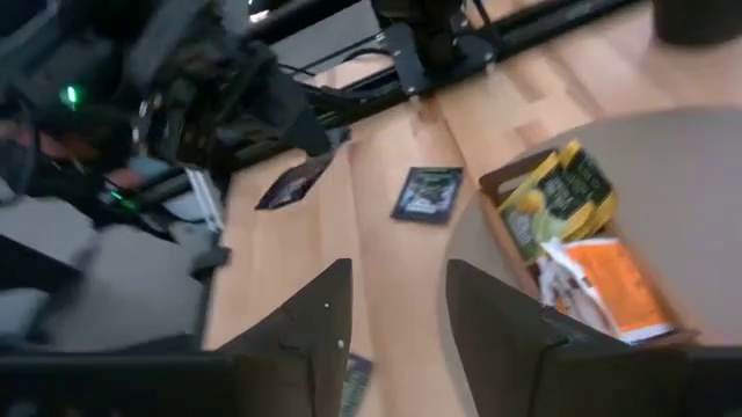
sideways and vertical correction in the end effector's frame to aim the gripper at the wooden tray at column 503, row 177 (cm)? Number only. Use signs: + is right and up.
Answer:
(+10.5, -3.1)
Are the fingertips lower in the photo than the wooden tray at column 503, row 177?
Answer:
yes
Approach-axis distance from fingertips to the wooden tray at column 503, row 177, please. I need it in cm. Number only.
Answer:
21.4
